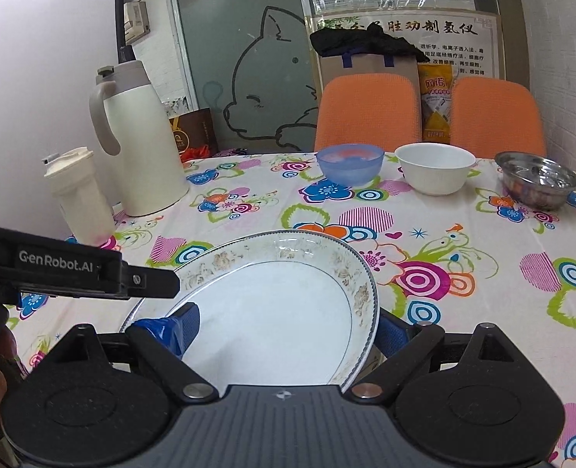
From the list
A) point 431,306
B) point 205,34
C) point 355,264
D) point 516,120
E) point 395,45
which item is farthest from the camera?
point 205,34

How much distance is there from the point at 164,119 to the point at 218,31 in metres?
1.391

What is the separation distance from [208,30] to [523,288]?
186.8 centimetres

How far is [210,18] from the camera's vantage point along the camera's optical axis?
4.338 feet

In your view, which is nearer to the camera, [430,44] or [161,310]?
[161,310]

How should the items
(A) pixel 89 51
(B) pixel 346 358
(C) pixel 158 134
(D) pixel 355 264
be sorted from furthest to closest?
(A) pixel 89 51
(C) pixel 158 134
(D) pixel 355 264
(B) pixel 346 358

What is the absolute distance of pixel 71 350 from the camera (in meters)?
0.064

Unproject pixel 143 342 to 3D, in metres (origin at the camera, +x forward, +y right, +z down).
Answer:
(0.073, -0.043, 0.032)

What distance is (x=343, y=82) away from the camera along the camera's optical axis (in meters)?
0.878

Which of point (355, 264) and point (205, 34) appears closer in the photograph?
point (355, 264)

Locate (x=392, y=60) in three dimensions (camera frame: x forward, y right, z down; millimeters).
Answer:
(979, 430, -718)

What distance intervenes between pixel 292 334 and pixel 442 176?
0.901 ft

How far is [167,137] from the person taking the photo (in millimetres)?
430

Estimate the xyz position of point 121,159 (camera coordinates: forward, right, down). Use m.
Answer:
(0.385, -0.258, -0.116)

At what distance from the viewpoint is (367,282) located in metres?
0.137

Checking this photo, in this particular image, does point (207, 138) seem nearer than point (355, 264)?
No

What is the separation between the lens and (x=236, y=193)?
449mm

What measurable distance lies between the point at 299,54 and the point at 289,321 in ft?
4.964

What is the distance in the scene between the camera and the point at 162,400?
0.049m

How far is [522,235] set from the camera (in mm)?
240

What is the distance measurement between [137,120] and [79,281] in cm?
36.9

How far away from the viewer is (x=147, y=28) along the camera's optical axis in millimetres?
1473

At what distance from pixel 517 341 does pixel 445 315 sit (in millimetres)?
64
